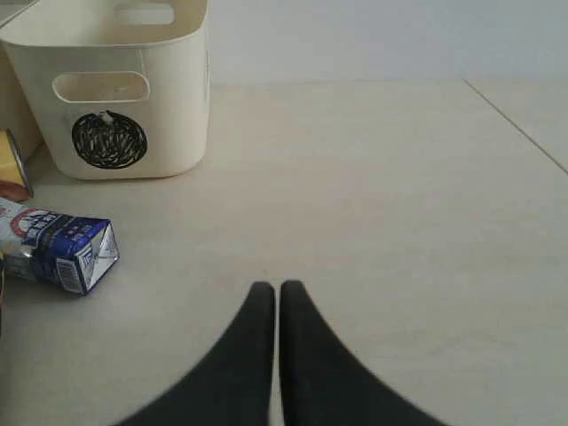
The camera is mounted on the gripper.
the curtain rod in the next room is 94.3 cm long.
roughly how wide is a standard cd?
a standard cd is about 12 cm across.

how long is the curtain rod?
the curtain rod is 94.3 cm long.

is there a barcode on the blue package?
yes, on its end

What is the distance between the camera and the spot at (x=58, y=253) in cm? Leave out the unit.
31.3

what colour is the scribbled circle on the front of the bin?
black

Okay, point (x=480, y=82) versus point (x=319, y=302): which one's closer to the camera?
point (x=319, y=302)

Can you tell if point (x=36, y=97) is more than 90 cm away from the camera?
No.

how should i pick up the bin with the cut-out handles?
grip it by a handle hole or the rim

